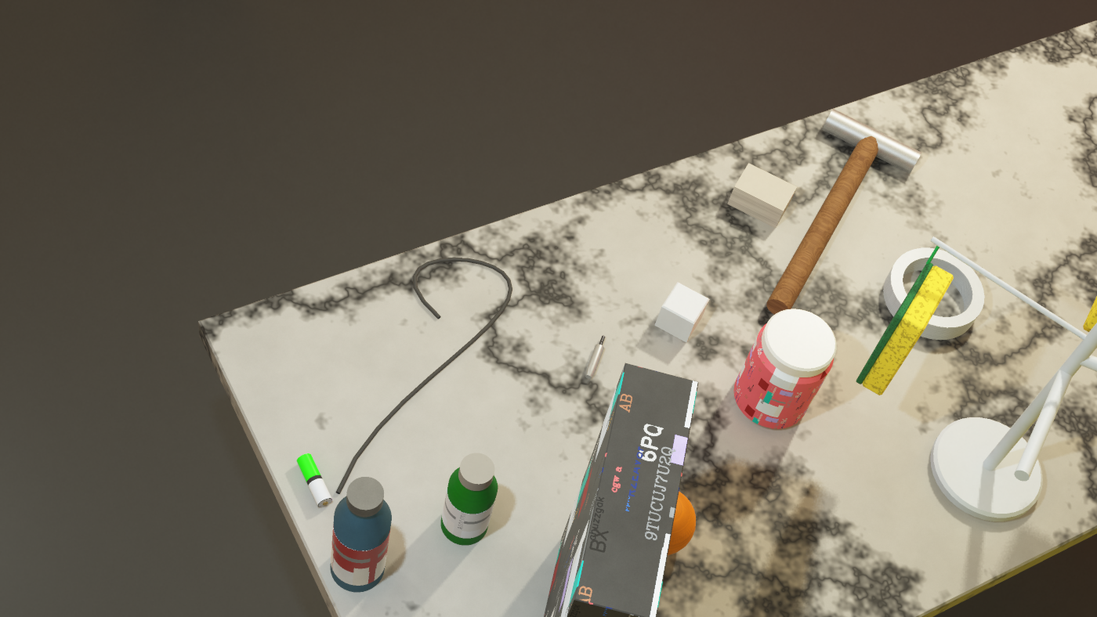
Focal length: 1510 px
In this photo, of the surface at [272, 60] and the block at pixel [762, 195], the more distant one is the surface at [272, 60].
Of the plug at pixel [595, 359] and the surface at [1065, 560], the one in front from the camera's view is the plug at pixel [595, 359].
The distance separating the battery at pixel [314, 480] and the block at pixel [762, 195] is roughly 0.57 meters.
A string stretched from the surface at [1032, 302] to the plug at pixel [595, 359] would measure 0.42 meters.
